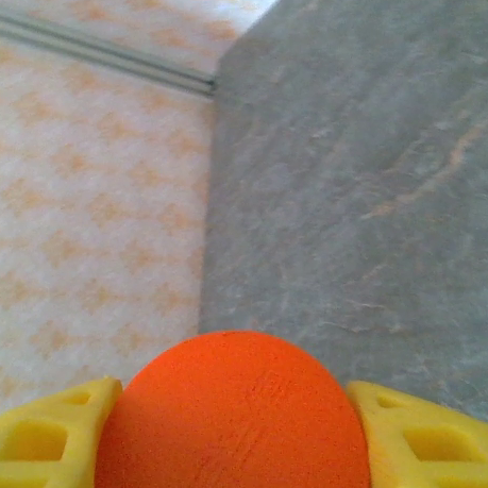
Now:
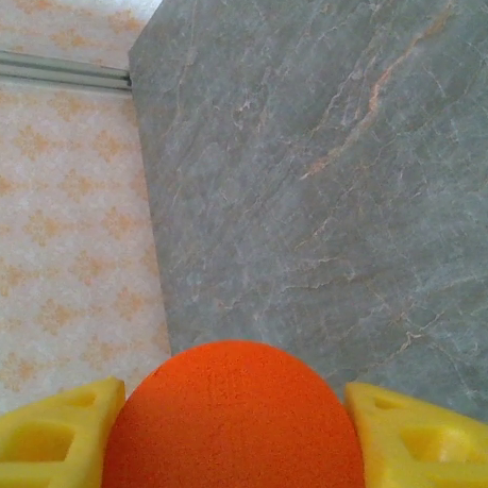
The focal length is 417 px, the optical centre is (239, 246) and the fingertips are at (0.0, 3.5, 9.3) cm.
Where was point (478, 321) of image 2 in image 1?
out of view
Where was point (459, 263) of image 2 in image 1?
out of view
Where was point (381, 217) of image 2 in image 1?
[438, 276]
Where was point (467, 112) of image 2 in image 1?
out of view
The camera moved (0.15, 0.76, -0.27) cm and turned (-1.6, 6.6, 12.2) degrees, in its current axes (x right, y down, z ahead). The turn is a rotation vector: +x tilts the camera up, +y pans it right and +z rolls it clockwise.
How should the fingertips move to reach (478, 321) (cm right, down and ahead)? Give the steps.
Match in image 1: out of view, so can't triangulate
Depth by eye ≈ 26.9 cm
Right of the camera ≈ 15.6 cm
Down from the camera ≈ 4.9 cm
Offset = (right, down, depth) - fingertips = (15.6, 4.9, 26.9) - (0.0, 3.5, 9.3) = (15.6, 1.4, 17.6) cm
Between the fingers? no
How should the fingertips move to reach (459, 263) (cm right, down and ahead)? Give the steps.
Match in image 1: out of view, so can't triangulate
Depth by eye ≈ 27.6 cm
Right of the camera = (x - centre x) * depth / focal length = (459 - 239) * 27.6 / 417 = 14.6 cm
Down from the camera = (y - centre y) * depth / focal length = (263 - 246) * 27.6 / 417 = 1.1 cm
Offset = (right, down, depth) - fingertips = (14.6, 1.1, 27.6) - (0.0, 3.5, 9.3) = (14.6, -2.4, 18.3) cm
Between the fingers? no
